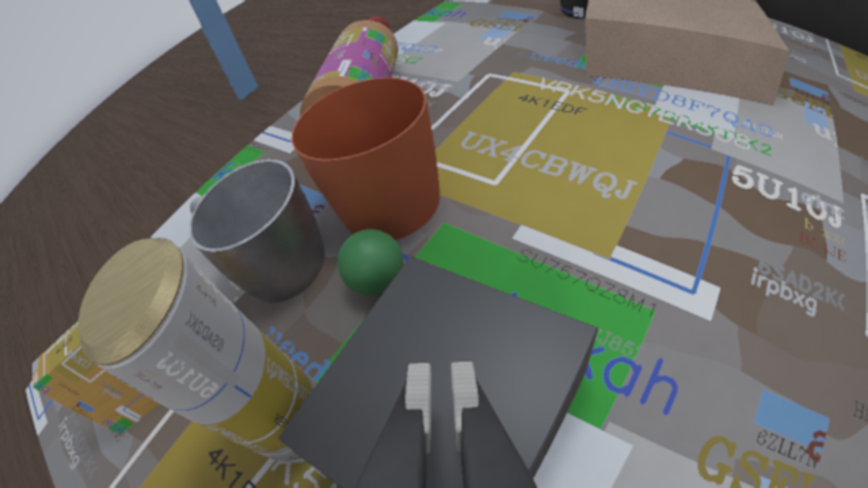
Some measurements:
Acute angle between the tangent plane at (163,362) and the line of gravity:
0 degrees
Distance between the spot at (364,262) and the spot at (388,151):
6.3cm
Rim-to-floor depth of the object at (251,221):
6.3cm
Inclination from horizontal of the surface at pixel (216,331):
90 degrees
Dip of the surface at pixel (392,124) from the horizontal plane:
85 degrees
